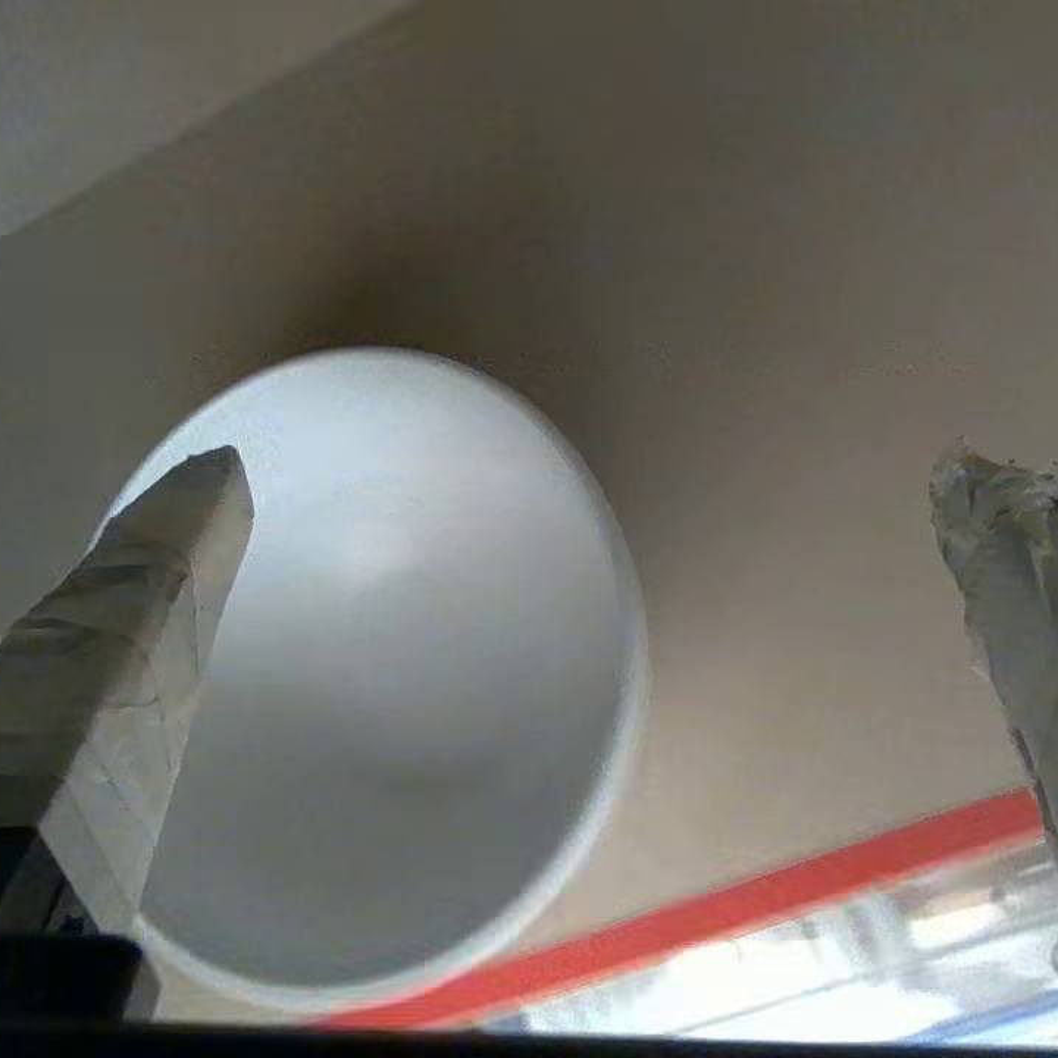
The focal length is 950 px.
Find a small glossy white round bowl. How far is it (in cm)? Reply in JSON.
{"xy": [431, 659], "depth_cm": 20.7}
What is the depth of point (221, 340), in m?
0.279
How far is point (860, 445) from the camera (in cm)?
21.6
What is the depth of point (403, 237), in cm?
26.9
